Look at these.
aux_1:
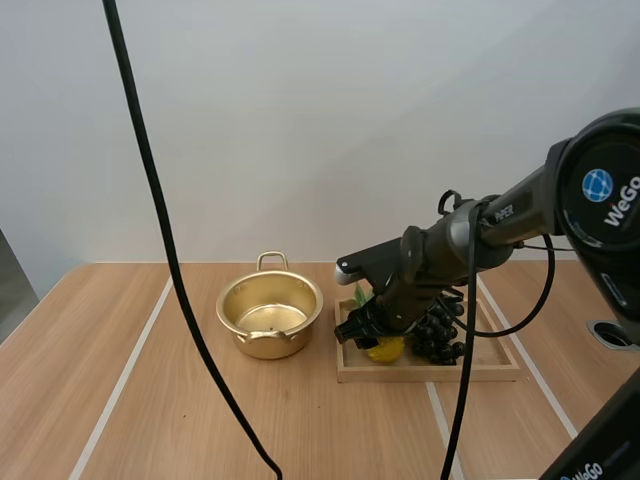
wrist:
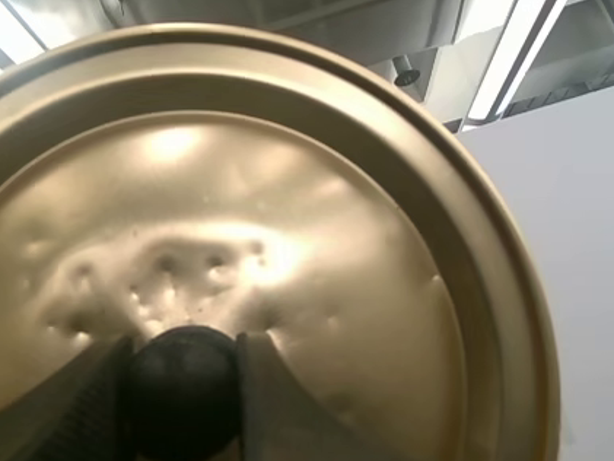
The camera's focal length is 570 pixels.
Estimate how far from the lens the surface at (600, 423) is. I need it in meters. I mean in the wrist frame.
0.4

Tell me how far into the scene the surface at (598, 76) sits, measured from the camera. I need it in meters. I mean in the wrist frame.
3.6

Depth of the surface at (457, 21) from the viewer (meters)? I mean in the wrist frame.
2.1

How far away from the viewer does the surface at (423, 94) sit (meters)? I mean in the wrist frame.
2.8

